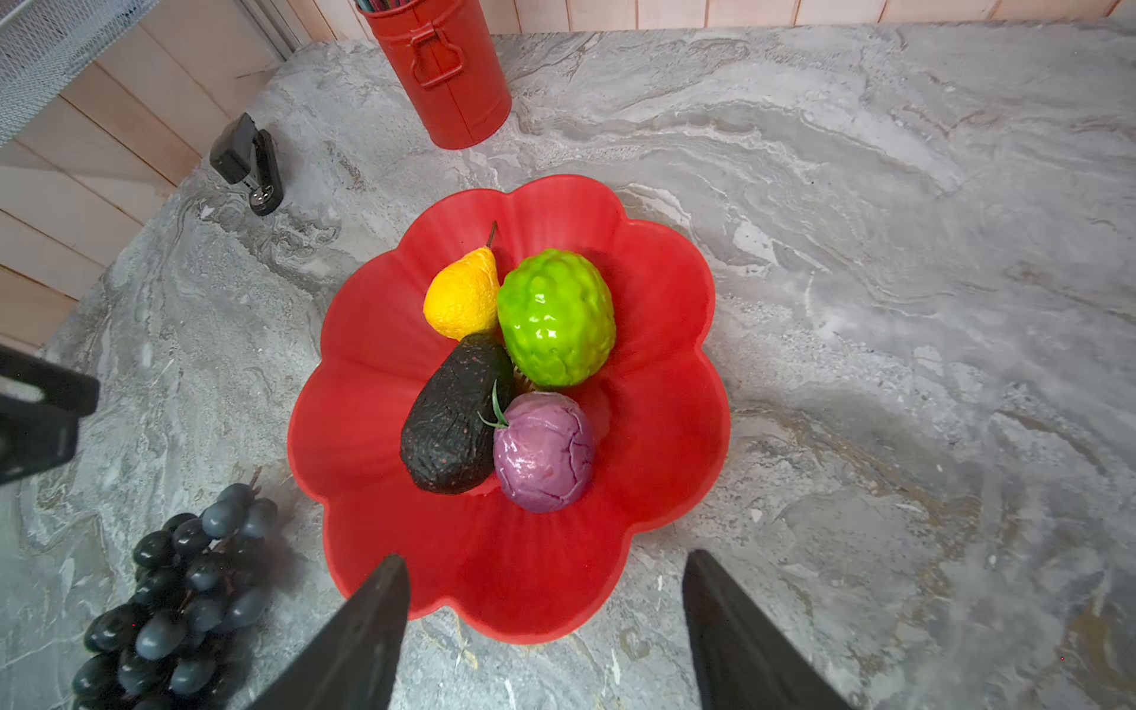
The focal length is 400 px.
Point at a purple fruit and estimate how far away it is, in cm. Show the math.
Pixel: (546, 447)
Opposite edges: (494, 452), (594, 452)
Apparent size = 594 − 494 = 100 px
Actual size ≈ 5.0 cm
Depth = focal length × actual size ÷ apparent size = 400 × 5.0 ÷ 100 = 20.0 cm
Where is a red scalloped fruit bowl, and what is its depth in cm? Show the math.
Pixel: (526, 570)
Opposite edges: (449, 606), (597, 182)
Apparent size = √((597 − 449)² + (606 − 182)²) = 449 px
Actual size ≈ 23.2 cm
Depth = focal length × actual size ÷ apparent size = 400 × 23.2 ÷ 449 = 20.7 cm
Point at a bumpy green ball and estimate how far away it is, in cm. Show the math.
Pixel: (554, 299)
Opposite edges: (529, 257), (586, 378)
Apparent size = √((586 − 529)² + (378 − 257)²) = 134 px
Actual size ≈ 7.0 cm
Depth = focal length × actual size ÷ apparent size = 400 × 7.0 ÷ 134 = 20.9 cm
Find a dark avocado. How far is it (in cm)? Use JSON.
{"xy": [447, 437], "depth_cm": 20.6}
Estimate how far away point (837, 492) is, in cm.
19.7
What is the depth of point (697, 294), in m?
0.208
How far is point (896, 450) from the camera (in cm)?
19.7
